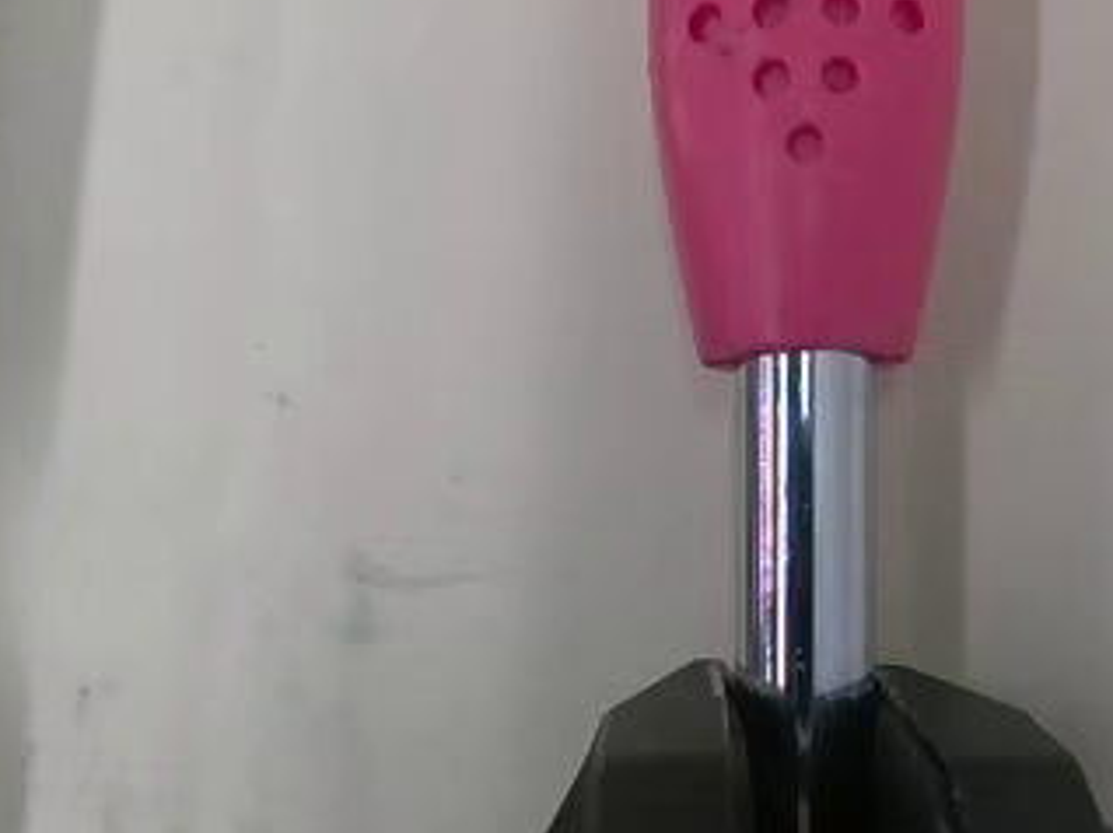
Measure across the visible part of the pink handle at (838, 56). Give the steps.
Physical size ≈ 2.1 cm
Edge pixels: (652, 56), (960, 56)
Size in pixels = 960 - 652 = 308 px
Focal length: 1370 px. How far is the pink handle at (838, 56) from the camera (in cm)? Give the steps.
Depth = focal length × physical size / size in pixels = 1370 × 2.1 / 308 = 9.3 cm
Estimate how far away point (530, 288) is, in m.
0.11
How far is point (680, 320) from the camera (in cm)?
10.6
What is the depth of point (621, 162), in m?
0.11
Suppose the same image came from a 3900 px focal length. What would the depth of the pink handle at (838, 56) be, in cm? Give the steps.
Depth = focal length × physical size / size in pixels = 3900 × 2.1 / 308 = 26.6 cm
